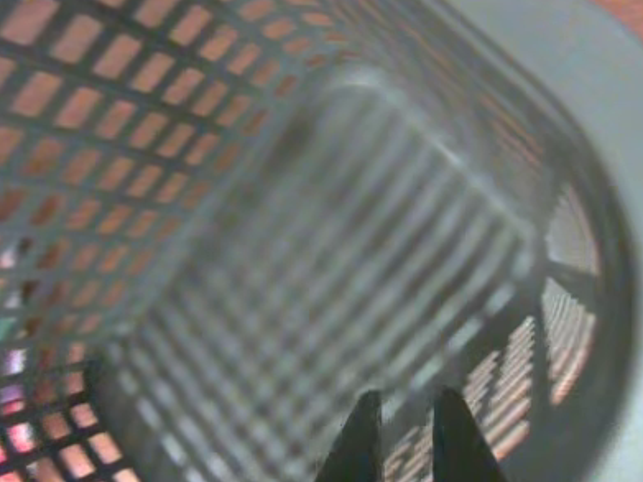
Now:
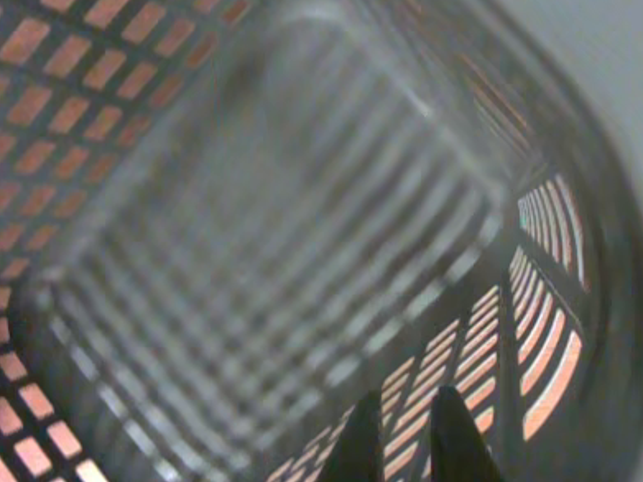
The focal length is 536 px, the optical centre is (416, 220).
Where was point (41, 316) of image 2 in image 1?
[112, 368]
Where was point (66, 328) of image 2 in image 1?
[133, 378]
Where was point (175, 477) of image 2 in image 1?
out of view
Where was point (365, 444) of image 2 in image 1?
on the gripper
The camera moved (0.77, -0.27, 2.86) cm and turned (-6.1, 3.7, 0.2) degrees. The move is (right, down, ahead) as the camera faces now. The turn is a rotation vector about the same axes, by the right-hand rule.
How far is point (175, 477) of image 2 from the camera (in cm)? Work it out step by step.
Same point in image 1: out of view, so can't triangulate
Depth by eye ≈ 41.4 cm
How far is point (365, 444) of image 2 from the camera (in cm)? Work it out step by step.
Same point in image 1: it moves with the camera, so can't triangulate
Depth by eye ≈ 7.3 cm
